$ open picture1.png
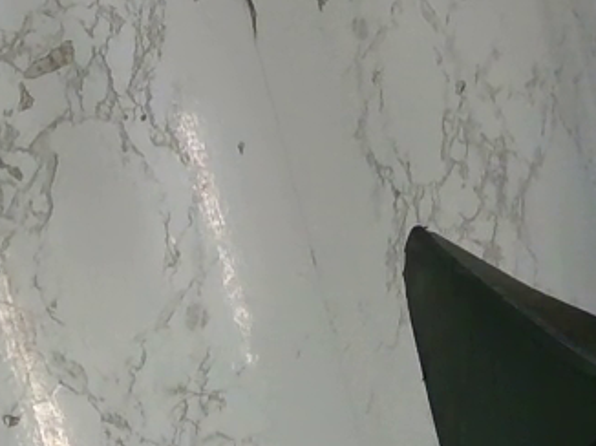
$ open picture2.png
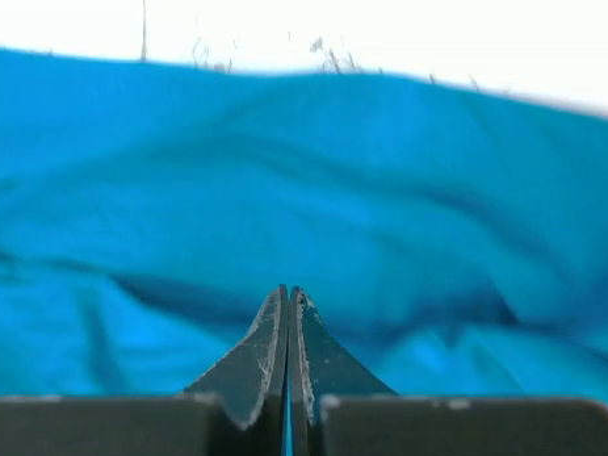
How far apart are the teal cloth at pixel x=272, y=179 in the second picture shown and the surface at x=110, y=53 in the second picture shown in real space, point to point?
9.3 centimetres.
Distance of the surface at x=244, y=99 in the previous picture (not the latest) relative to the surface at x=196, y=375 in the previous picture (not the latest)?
13.6 centimetres.
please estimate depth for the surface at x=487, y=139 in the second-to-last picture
49.6 centimetres.
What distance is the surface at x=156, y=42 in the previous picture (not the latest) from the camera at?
32.4 centimetres.
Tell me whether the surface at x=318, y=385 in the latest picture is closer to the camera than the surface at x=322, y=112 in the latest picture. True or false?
True.
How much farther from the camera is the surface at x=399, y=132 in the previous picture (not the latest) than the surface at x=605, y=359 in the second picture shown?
22.7 centimetres.
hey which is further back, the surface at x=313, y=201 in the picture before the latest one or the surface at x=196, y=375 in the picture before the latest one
The surface at x=313, y=201 in the picture before the latest one.
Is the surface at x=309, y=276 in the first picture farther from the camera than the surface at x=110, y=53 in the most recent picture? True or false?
True.
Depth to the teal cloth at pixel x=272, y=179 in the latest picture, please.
22.6 centimetres.
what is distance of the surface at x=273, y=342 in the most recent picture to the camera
10.3 centimetres.
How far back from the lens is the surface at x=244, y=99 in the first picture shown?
35.8 centimetres.
